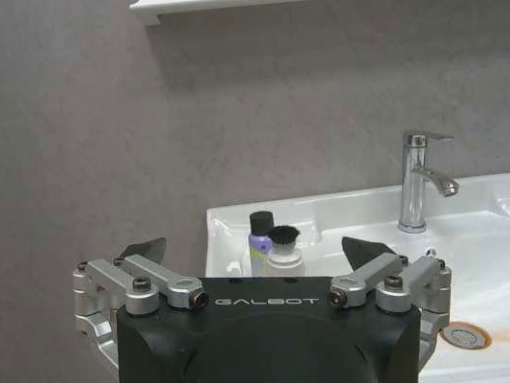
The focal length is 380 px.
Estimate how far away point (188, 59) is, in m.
0.71
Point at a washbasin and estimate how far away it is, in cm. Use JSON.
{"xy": [483, 230], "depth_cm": 69.7}
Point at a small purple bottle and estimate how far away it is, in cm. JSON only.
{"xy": [262, 220], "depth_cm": 52.3}
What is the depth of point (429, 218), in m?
0.76
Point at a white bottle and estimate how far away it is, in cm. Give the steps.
Position in the image: (285, 260)
Edge pixels: (269, 251), (300, 251)
Span in the image = 300 - 269 = 31 px
True span ≈ 3.4 cm
Distance = focal length · true span / span in the image = 380 · 3.4 / 31 = 41.7 cm
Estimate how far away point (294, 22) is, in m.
0.71
